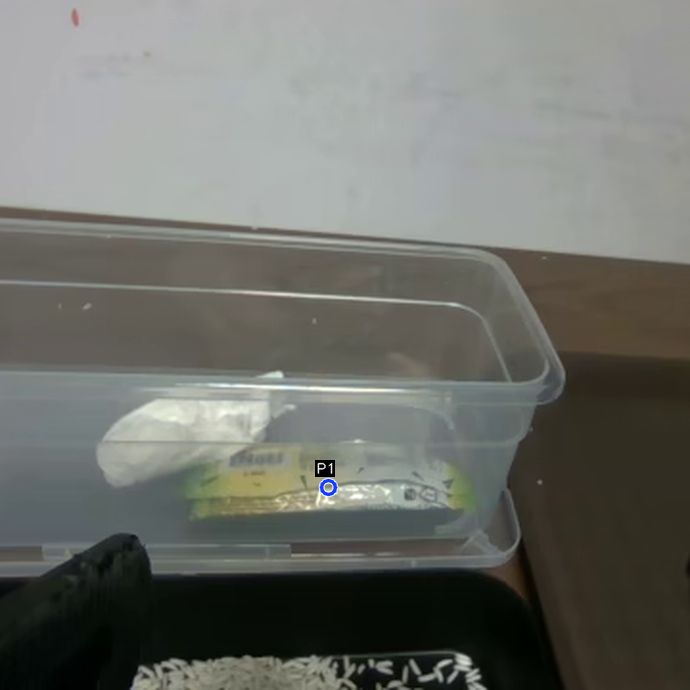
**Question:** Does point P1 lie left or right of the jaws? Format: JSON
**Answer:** {"result": "left"}

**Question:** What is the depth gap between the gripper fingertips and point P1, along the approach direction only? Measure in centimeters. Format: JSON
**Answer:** {"result_cm": 15.0}

